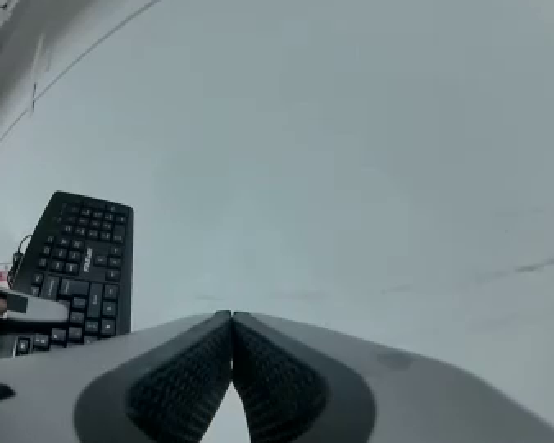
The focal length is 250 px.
Is the keyboard seen at [77, 256] farther from the camera than the spot at pixel [243, 376], or is it the other way around? Answer: My answer is the keyboard seen at [77, 256].
If I'm looking through this camera, how far away is the spot at pixel [233, 294] (inches)? Round it. Answer: Looks like 23 inches.
Is the spot at pixel [256, 348] nearer to the point the photo was taken from than the spot at pixel [84, 314]? Answer: Yes.
Please tell me whether the spot at pixel [125, 301] or the spot at pixel [22, 335] is farther from the camera. Answer: The spot at pixel [125, 301], it's more distant.
Give the depth of the spot at pixel [51, 337] relative to the camera. Use inches. Round it. Answer: Maybe 8 inches.
